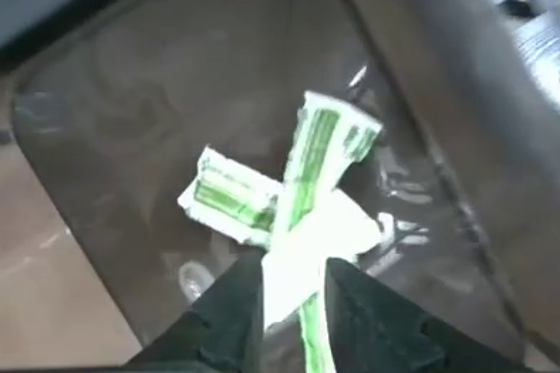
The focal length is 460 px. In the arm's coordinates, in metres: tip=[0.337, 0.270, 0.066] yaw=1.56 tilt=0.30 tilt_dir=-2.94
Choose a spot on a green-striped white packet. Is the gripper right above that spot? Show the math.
Green-striped white packet: at (321, 162)
Where the gripper would land: (295, 251)
Offset right in the picture ≈ 0.008 m
Offset up in the picture ≈ 0.027 m
Picture right, in the arm's axes = (cos(yaw), sin(yaw)) = (cos(1.56), sin(1.56)) = (0.011, 1.000)
Picture up, in the arm's axes = (-sin(yaw), cos(yaw)) = (-1.000, 0.011)
Move = offset right × picture right + offset up × picture up = 0.008 × (0.011, 1.000) + 0.027 × (-1.000, 0.011) = (-0.027, 0.008) m
Goal = tip + move = (0.337, 0.270) + (-0.027, 0.008) = (0.310, 0.278) m
Length of the move = √((-0.027)² + 0.008²) = 0.028 m
Lined up (within 0.02 m)? 0.028 ≥ 0.02, so no
